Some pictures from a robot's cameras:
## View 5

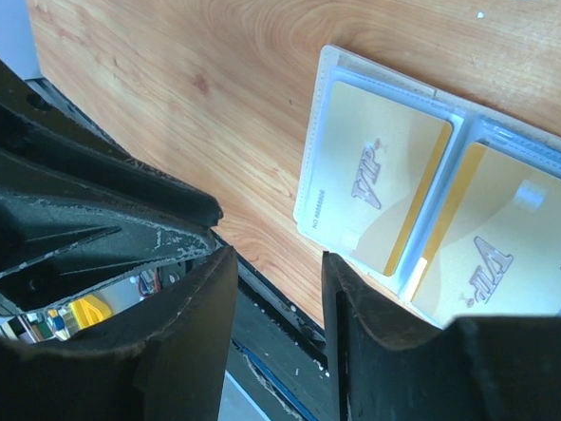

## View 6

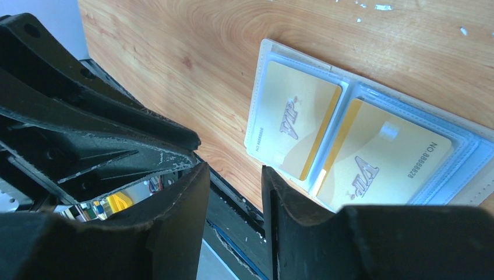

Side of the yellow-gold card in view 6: right.
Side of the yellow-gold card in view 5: right.
